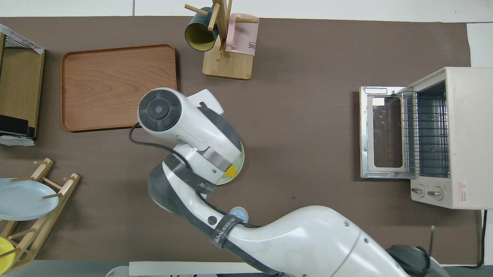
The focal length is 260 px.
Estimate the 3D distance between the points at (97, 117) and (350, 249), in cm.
82.5
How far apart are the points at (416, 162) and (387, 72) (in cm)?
30.7
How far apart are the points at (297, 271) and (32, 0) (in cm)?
115.9
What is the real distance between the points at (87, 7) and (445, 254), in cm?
140.7
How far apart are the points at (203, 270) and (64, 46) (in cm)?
85.8
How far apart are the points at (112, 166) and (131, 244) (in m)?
0.249
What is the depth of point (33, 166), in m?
0.831
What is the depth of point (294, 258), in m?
0.355
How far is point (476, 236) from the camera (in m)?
0.824
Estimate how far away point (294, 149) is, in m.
0.847
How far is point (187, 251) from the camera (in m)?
0.817
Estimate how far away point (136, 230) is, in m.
0.816
